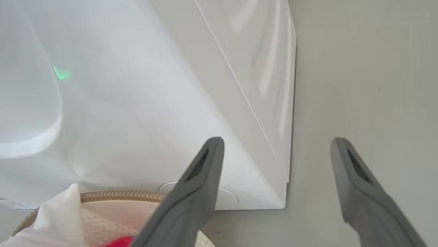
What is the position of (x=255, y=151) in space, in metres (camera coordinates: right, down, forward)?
(0.041, 0.031, 0.296)

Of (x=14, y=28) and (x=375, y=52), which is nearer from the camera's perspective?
(x=14, y=28)

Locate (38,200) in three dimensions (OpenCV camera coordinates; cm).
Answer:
(-32.2, 13.7, 55.7)

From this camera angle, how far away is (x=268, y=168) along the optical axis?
1.100ft

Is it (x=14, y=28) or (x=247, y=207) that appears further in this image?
(x=247, y=207)

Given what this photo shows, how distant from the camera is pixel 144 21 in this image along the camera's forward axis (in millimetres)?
164

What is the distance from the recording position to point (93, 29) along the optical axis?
0.586 ft

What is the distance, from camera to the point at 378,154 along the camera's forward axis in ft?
1.28

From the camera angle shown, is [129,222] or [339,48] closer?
[129,222]

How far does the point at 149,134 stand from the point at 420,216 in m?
0.35

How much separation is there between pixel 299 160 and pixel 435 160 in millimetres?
205

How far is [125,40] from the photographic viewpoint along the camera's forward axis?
181 millimetres

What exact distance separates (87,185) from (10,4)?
0.30 m

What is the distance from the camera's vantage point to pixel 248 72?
0.959 ft

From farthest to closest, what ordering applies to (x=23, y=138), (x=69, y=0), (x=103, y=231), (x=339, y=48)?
(x=339, y=48), (x=103, y=231), (x=23, y=138), (x=69, y=0)

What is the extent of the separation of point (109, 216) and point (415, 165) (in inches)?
18.11

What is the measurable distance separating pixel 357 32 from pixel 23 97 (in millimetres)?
597

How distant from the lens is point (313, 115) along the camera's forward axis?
1.600 ft

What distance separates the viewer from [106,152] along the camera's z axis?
1.089 ft

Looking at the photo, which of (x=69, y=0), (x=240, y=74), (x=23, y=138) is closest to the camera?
(x=69, y=0)

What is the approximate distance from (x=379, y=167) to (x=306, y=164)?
114 millimetres

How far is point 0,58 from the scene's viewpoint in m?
0.26

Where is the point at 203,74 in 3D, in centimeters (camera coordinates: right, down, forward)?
(-1.1, -3.7, 20.6)
